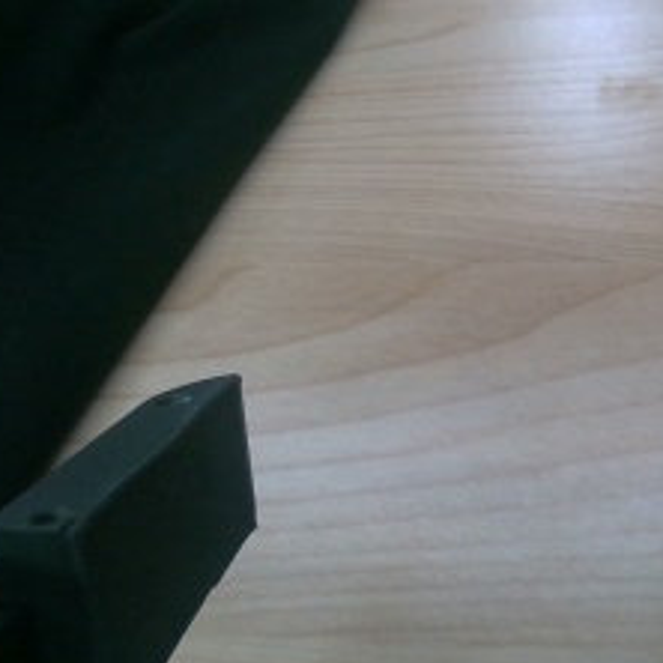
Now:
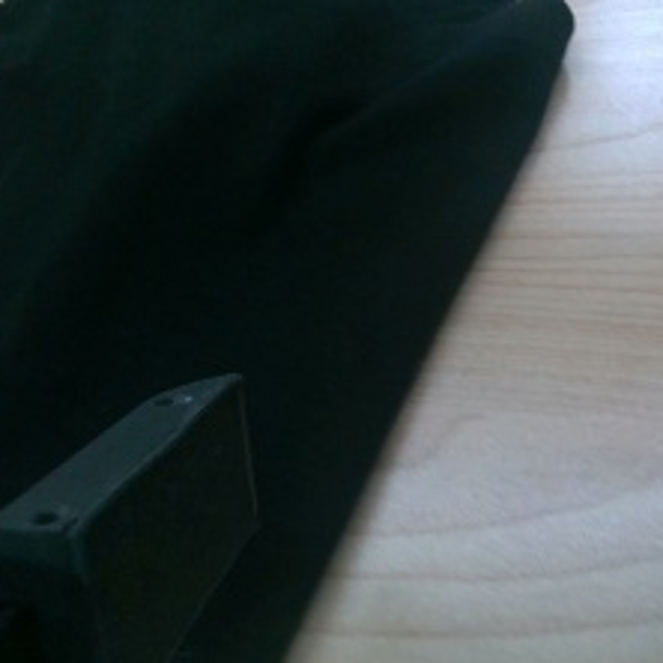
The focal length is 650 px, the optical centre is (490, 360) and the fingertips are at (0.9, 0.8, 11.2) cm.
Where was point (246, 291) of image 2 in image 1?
[52, 171]
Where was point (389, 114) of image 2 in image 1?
[193, 18]
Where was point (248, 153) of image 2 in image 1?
[56, 49]
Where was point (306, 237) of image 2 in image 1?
[112, 125]
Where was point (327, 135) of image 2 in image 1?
[134, 36]
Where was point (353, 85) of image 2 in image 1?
out of view
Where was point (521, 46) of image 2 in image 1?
out of view
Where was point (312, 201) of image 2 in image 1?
[119, 94]
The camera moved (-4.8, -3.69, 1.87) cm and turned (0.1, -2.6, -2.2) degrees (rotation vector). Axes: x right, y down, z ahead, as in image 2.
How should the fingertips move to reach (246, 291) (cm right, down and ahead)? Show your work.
In image 1: (52, 171)
Lens distortion: small
Corrected for the turn = (52, 171) rotated by (-0.1, 2.6, 2.2) degrees = (101, 162)
Disparity in x = 101 - 246 = -145 px
Pixels from centre = 101 - 490 = -389 px
Depth = (focal length × move right - pixels from centre × move ahead) / disparity = (650 × (-4.8) - (-389) × 1.87) / (-145) = (-3120 - (-727.43)) / (-145) = -2392.57 / (-145) = 16.5 cm
Right of the camera = (x - centre x) × depth / focal length = (246 - 490) × 16.5 / 650 = -6.2 cm
Down from the camera = (y - centre y) × depth / focal length = (291 - 360) × 16.5 / 650 = -1.8 cm
Offset = (right, down, depth) - fingertips = (-6.2, -1.8, 16.5) - (0.9, 0.8, 11.2) = (-7.1, -2.6, 5.3) cm
Would closing now pinch that exact spot? no
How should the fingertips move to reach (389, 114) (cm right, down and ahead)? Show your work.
In image 1: (193, 18)
Lens distortion: small
Corrected for the turn = (193, 18) rotated by (-0.1, 2.6, 2.2) degrees = (241, 16)
Disparity in x = 241 - 389 = -148 px
Pixels from centre = 241 - 490 = -249 px
Depth = (focal length × move right - pixels from centre × move ahead) / disparity = (650 × (-4.8) - (-249) × 1.87) / (-148) = (-3120 - (-465.63)) / (-148) = -2654.37 / (-148) = 17.9 cm
Right of the camera = (x - centre x) × depth / focal length = (389 - 490) × 17.9 / 650 = -2.8 cm
Down from the camera = (y - centre y) × depth / focal length = (114 - 360) × 17.9 / 650 = -6.8 cm
Offset = (right, down, depth) - fingertips = (-2.8, -6.8, 17.9) - (0.9, 0.8, 11.2) = (-3.7, -7.6, 6.7) cm
Would closing now pinch that exact spot? no
